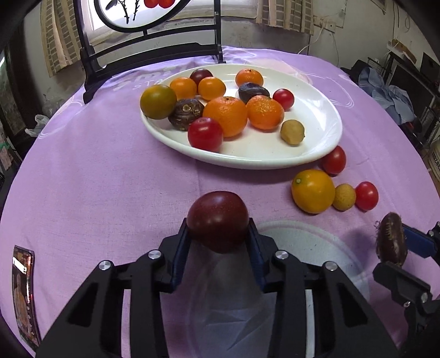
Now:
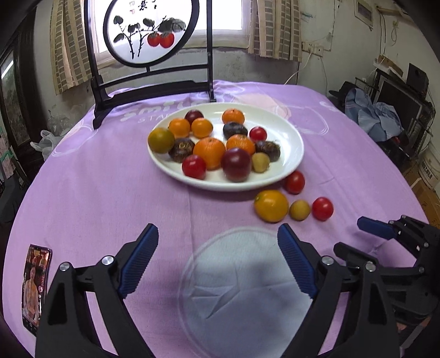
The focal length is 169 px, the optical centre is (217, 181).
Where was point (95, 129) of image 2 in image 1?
[85, 103]
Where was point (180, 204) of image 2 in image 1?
[185, 188]
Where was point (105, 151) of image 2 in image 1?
[93, 124]
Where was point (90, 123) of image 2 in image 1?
[81, 97]
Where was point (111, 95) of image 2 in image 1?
[104, 65]
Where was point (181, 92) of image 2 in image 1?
[183, 56]
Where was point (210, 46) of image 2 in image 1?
[218, 5]
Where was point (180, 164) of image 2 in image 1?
[185, 133]
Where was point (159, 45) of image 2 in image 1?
[157, 5]
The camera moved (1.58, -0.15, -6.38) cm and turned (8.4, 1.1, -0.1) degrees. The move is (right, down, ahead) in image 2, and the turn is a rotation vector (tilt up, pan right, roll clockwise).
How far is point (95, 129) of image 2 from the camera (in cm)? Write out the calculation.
In image 1: (85, 103)
Lens distortion: too large to triangulate
Depth by eye ≈ 37.8 cm
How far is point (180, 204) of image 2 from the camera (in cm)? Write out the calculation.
In image 1: (185, 188)
Lens distortion: small
Without the rotation = (185, 188) rotated by (-8.4, -1.1, 0.1) degrees = (181, 213)
Shift in y = 213 - 204 = 9 px, too small to triangulate
Depth by eye ≈ 20.9 cm
